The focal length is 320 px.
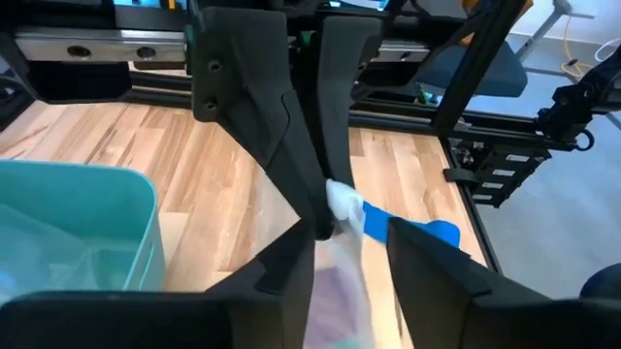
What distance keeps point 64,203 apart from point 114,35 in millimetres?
305

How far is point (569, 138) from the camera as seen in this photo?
0.601 meters

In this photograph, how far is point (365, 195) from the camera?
48.8 centimetres

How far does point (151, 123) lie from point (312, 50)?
498mm

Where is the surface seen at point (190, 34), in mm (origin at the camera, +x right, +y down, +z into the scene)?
(-46, -54, 117)

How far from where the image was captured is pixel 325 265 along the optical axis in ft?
0.394

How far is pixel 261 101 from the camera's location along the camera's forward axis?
0.359ft

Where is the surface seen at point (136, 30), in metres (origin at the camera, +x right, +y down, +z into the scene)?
(-0.065, -0.054, 0.115)

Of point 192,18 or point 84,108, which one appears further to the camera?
point 84,108

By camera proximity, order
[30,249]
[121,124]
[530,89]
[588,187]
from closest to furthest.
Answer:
[30,249], [121,124], [588,187], [530,89]

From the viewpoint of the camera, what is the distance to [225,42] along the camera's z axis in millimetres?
105

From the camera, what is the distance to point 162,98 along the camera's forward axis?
0.564 meters

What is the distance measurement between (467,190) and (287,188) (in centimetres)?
48.1

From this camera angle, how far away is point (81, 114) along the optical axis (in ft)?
1.733

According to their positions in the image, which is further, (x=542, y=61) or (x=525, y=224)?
(x=542, y=61)

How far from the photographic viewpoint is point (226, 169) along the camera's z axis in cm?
48.9

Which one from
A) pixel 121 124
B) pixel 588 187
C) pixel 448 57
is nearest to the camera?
pixel 121 124

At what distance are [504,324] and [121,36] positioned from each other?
0.454 ft

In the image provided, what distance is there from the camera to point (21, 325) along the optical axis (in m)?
0.036

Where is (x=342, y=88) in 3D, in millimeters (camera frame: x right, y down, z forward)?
(11, -35, 123)

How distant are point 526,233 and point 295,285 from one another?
5.236 ft

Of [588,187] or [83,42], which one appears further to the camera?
[588,187]

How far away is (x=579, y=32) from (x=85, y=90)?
146.70 inches
